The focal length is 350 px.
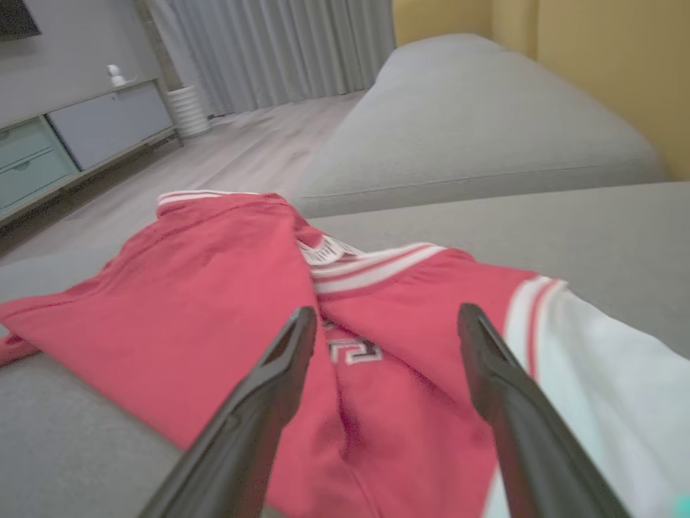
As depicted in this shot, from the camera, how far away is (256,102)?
378.1 cm

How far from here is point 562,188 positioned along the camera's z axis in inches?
17.90

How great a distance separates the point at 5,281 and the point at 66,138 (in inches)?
82.98

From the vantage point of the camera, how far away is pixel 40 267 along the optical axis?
450 mm

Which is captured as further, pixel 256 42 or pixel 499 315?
pixel 256 42

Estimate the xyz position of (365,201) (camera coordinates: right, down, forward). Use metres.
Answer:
(0.031, -0.085, 0.534)

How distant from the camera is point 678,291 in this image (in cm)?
17.5

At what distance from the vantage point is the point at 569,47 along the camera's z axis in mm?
888

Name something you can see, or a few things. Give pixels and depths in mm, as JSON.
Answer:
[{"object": "shirt", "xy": [208, 317], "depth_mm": 217}]

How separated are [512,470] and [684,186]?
0.369 metres

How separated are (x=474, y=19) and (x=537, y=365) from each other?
2716 mm

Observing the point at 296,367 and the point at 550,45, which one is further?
the point at 550,45

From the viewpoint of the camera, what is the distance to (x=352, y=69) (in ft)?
11.120

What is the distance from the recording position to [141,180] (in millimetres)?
2348

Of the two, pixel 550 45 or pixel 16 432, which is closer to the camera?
pixel 16 432

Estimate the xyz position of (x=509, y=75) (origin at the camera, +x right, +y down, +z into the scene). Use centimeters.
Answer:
(38.9, -43.3, 82.9)

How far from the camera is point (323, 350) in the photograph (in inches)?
6.70

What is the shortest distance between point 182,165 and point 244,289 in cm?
250.9
